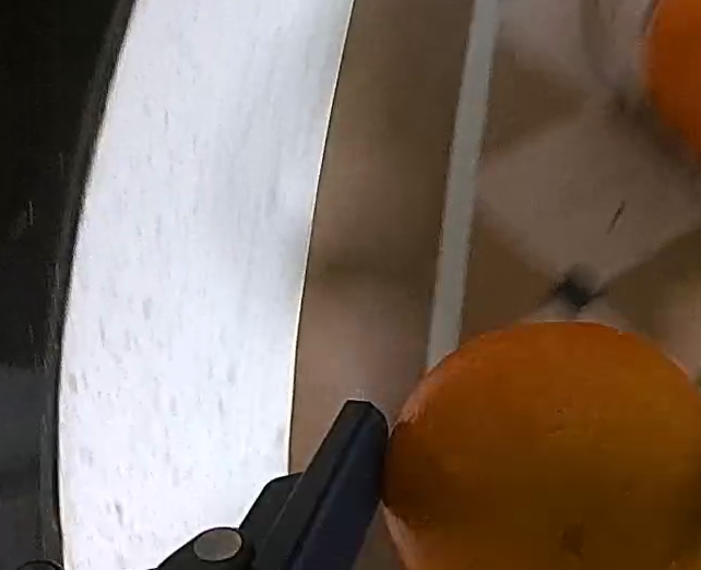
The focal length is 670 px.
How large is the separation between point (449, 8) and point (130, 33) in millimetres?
122

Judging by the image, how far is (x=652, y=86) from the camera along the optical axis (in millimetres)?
160

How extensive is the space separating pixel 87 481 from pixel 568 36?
0.748 feet

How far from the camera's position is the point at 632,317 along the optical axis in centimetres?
19.1

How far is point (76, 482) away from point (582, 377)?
0.645 feet

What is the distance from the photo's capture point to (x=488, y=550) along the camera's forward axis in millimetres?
99

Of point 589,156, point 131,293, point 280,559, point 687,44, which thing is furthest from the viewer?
point 131,293

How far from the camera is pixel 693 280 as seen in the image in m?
0.188

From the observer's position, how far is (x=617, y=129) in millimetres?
195

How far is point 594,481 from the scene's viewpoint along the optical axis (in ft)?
0.305

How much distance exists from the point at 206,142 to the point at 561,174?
0.119m

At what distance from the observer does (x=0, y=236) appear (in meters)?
0.233

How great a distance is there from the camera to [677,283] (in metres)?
0.188

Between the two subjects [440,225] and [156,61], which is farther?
[156,61]

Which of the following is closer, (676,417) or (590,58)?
(676,417)

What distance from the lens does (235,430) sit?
0.702 feet

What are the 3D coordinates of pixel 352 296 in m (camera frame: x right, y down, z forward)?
(0.000, 0.004, 0.208)

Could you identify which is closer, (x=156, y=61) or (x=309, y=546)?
(x=309, y=546)

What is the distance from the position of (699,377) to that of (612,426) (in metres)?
0.113

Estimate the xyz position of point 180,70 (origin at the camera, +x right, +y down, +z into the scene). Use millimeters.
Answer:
(-64, -74, 228)

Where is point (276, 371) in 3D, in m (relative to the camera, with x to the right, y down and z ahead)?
(-0.024, 0.027, 0.212)

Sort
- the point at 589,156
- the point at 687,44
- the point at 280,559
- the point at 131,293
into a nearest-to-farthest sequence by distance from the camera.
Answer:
1. the point at 280,559
2. the point at 687,44
3. the point at 589,156
4. the point at 131,293

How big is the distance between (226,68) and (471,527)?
17.9cm
